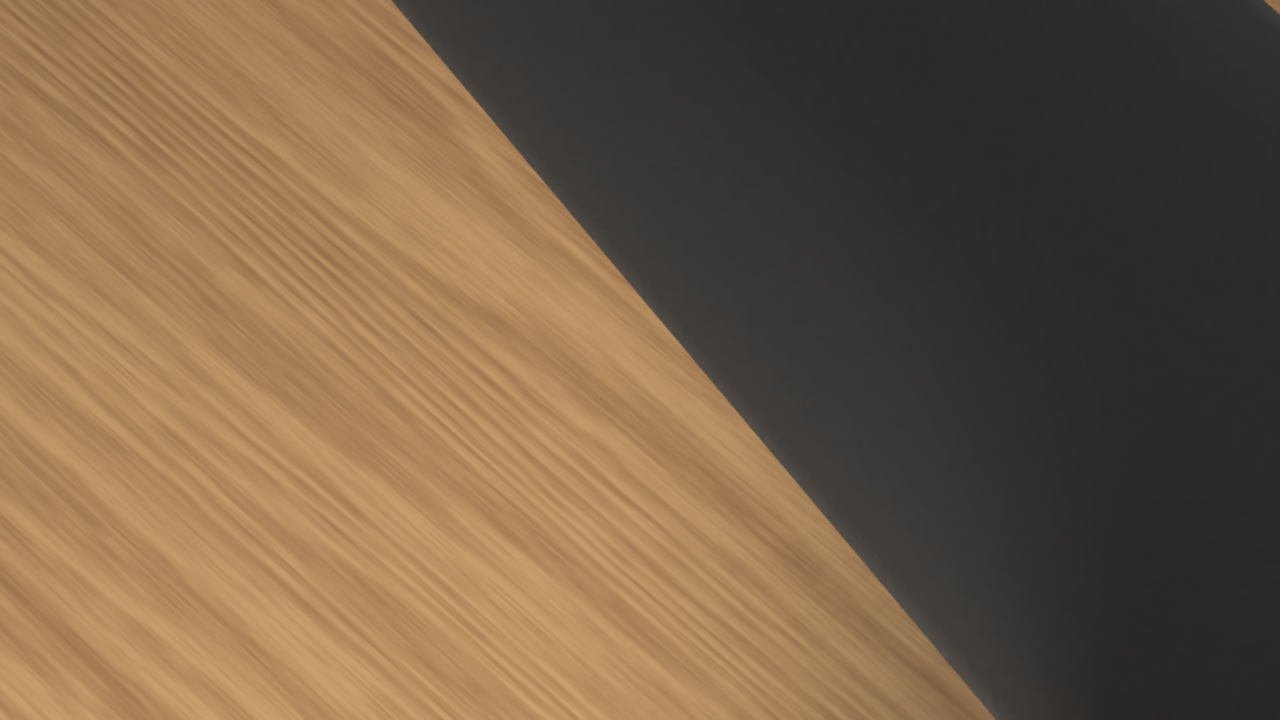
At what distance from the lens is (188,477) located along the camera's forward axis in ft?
2.726

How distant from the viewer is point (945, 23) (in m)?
0.300

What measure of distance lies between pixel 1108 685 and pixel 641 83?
8.0 centimetres

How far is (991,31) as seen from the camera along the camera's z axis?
0.298 metres

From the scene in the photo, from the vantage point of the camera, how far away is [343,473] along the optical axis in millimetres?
832

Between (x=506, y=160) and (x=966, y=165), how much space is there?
0.591 meters

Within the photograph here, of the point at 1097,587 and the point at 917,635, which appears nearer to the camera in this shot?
the point at 1097,587

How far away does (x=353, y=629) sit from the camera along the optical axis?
81.0cm

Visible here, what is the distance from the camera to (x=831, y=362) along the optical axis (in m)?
0.298

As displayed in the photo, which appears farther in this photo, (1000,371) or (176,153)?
(176,153)

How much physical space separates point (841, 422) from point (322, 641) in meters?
0.522

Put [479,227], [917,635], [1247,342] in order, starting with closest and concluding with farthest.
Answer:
[1247,342], [917,635], [479,227]

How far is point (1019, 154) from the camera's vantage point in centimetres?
28.9

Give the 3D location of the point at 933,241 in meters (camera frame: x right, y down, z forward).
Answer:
(0.026, -0.010, 0.290)

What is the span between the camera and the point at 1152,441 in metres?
0.272

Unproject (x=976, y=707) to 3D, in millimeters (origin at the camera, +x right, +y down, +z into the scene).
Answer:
(82, 84, 801)

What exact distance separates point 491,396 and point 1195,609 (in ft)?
1.910

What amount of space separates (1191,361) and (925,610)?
0.039 m

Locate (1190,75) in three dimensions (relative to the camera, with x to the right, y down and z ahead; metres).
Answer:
(0.049, -0.025, 0.292)

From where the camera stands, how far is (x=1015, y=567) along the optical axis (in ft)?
0.923

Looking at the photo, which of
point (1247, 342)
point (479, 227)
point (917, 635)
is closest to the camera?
point (1247, 342)

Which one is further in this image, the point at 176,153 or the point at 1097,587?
the point at 176,153
